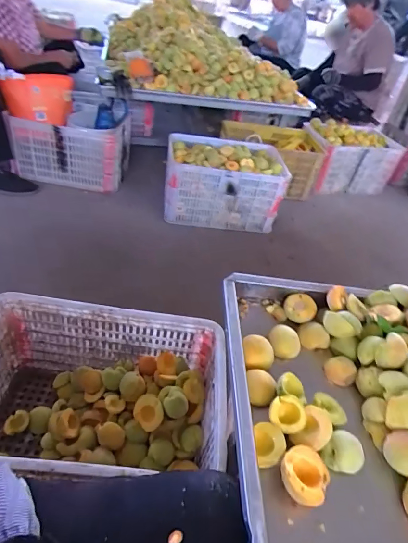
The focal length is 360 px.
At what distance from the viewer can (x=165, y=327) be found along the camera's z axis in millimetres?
861

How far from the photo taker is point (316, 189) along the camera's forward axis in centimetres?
223.3

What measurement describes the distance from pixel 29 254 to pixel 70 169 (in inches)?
18.16

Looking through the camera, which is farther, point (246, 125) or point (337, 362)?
point (246, 125)

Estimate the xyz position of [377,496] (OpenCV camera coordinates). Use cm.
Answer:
(24.0, 31.1, 51.5)

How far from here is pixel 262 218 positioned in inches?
67.70

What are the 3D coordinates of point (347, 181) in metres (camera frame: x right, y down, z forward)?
(0.910, -0.572, 2.275)

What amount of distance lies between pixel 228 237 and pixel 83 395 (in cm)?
103.7

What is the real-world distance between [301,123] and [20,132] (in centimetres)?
166.5

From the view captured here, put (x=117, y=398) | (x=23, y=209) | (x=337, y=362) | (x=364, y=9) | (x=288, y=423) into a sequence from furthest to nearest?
(x=364, y=9) → (x=23, y=209) → (x=117, y=398) → (x=337, y=362) → (x=288, y=423)

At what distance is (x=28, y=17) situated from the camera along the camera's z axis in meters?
1.838

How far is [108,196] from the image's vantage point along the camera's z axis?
1.767 m

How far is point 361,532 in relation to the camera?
47.6cm

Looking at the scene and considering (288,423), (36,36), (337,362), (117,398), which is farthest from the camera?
(36,36)

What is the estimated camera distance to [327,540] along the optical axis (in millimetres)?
466

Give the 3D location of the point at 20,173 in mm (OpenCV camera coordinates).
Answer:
(-902, -484, 1720)

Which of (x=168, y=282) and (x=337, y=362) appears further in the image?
(x=168, y=282)

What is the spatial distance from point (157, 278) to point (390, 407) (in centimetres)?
137.4

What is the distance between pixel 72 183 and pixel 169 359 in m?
1.219

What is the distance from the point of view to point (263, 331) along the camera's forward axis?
698 millimetres

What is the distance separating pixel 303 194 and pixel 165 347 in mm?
1544

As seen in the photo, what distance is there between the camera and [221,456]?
25.95 inches

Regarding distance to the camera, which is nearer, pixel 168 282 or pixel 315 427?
pixel 315 427
